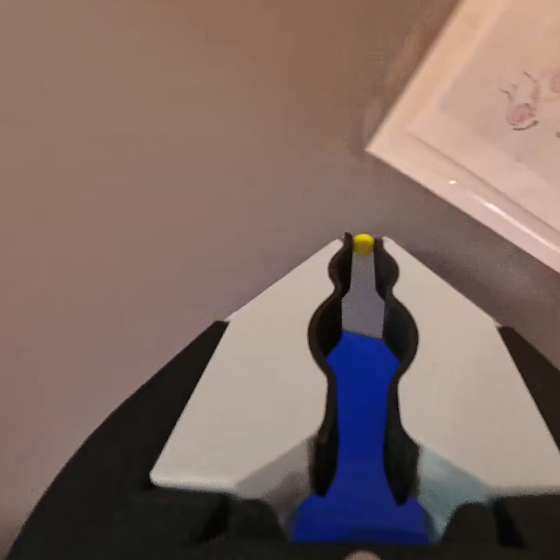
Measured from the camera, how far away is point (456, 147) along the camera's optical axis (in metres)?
0.16

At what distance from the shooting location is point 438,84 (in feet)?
0.48

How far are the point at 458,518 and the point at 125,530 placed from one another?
45mm

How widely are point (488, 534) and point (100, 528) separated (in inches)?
2.04

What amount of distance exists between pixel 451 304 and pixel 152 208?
139 mm

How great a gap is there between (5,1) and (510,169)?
0.18m

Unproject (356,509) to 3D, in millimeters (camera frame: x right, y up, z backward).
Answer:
(26, -72, -134)

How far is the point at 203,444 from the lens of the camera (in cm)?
7.3

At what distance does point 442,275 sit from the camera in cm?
19.5

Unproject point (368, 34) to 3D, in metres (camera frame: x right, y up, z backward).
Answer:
(0.032, 0.084, -0.145)

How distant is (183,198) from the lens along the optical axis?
0.19 meters

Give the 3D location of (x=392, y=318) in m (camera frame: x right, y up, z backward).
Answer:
(0.029, -0.010, -0.103)

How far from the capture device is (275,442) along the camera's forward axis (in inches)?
2.80

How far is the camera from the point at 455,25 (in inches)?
5.38

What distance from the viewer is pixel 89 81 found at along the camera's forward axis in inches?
6.63

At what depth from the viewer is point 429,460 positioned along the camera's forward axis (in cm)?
6.5
